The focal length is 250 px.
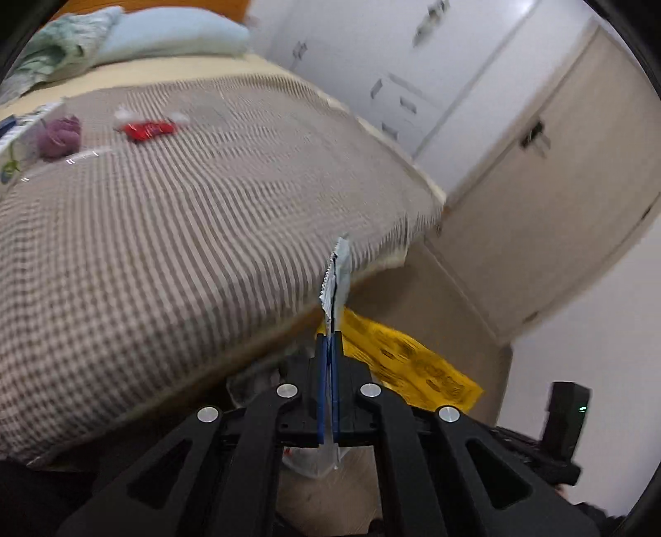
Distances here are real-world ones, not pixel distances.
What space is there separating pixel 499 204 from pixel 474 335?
707 millimetres

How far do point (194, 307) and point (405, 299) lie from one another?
99.9 centimetres

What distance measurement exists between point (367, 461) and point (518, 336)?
1207mm

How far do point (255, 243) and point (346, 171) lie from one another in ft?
1.074

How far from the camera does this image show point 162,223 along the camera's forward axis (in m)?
0.238

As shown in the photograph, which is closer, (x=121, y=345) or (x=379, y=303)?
(x=121, y=345)

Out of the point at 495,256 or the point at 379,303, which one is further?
the point at 495,256

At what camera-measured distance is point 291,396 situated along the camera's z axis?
3.03 inches

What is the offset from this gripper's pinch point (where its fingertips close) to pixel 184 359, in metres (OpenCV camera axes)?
(-0.138, 0.046, 0.082)

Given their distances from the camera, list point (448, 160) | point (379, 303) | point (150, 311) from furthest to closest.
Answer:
point (448, 160)
point (379, 303)
point (150, 311)

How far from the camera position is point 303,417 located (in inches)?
2.81

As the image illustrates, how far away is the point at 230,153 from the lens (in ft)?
1.246

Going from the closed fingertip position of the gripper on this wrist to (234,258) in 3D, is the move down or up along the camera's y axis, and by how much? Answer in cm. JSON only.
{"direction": "up", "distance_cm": 5.5}

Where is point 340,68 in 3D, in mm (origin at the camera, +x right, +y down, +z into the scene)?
(93, -1402, 1284)

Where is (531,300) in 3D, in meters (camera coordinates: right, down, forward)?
(1.151, 0.125, 1.081)

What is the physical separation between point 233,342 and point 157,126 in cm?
41.6

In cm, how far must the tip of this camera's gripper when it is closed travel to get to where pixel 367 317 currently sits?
82.3

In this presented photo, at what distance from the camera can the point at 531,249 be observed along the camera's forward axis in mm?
1012

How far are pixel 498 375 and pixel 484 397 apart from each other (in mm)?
229

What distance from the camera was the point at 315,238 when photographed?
13.65 inches

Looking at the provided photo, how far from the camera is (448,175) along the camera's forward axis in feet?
3.933

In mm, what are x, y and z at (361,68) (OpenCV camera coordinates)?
(222, -1326, 1201)

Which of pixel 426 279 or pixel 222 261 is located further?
pixel 426 279

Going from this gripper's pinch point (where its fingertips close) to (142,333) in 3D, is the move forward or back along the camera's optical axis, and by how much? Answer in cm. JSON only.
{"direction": "forward", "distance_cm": 4.2}

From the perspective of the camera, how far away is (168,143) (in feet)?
1.069

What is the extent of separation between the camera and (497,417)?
0.889m

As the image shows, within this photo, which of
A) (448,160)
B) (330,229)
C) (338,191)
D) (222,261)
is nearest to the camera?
(222,261)
